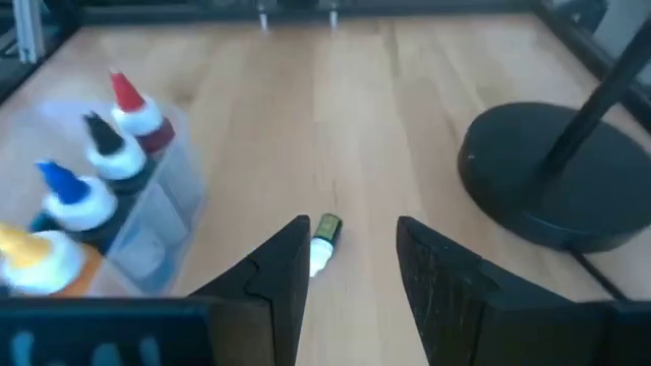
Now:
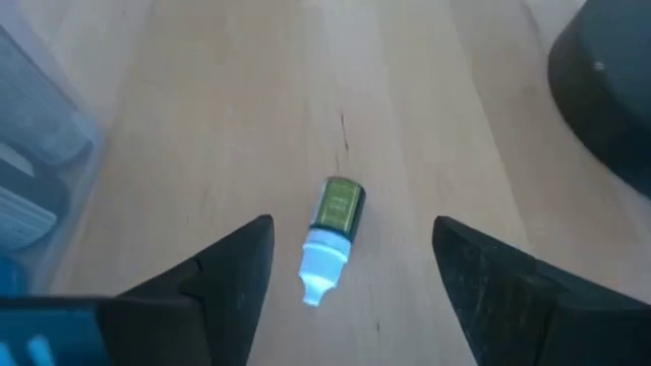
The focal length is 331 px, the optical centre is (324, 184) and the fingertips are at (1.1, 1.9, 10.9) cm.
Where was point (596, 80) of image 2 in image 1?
[471, 166]
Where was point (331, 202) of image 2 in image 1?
[323, 225]
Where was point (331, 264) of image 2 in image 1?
[322, 255]
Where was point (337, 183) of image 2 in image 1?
[327, 215]
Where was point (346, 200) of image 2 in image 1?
[331, 224]
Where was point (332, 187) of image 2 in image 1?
[324, 217]
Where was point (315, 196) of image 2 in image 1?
[317, 224]
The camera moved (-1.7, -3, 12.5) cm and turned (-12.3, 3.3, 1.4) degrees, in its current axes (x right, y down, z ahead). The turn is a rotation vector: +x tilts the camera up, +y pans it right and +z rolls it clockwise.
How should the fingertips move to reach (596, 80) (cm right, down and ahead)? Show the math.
In image 1: (471, 166)
Lens distortion: small
Without the rotation = (471, 166) rotated by (12.3, -3.3, -1.4) degrees = (452, 91)
Shift in x = 452 - 596 = -144 px
Pixels from centre = 452 - 324 = 128 px
Depth = (focal length * move right - pixels from centre * move ahead) / shift = (331 * (-1.7) - 128 * 12.5) / (-144) = (-562.7 - 1600) / (-144) = -2162.7 / (-144) = 15.0 cm
Right of the camera: about 12.5 cm
Down from the camera: about -4.7 cm
From the fingertips = (right, down, depth) - fingertips = (12.5, -4.7, 15.0) - (1.1, 1.9, 10.9) = (11.4, -6.6, 4.1) cm
If I closed now, would that point be between the fingertips? no
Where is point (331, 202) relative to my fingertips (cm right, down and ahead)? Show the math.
In image 1: (323, 225)
Lens distortion: small
Without the rotation = (323, 225) rotated by (12.3, -3.3, -1.4) degrees = (304, 154)
Shift in y = 154 - 202 = -48 px
Pixels from centre = 154 - 184 = -30 px
Depth = (focal length * move down - pixels from centre * move ahead) / shift = (331 * (-3) - (-30) * 12.5) / (-48) = (-993 - (-375)) / (-48) = -618 / (-48) = 12.9 cm
Right of the camera = (x - centre x) * depth / focal length = (331 - 324) * 12.9 / 331 = 0.3 cm
Down from the camera = (y - centre y) * depth / focal length = (202 - 184) * 12.9 / 331 = 0.7 cm
From the fingertips = (right, down, depth) - fingertips = (0.3, 0.7, 12.9) - (1.1, 1.9, 10.9) = (-0.8, -1.2, 2.0) cm
If I closed now, would that point be between the fingertips? no
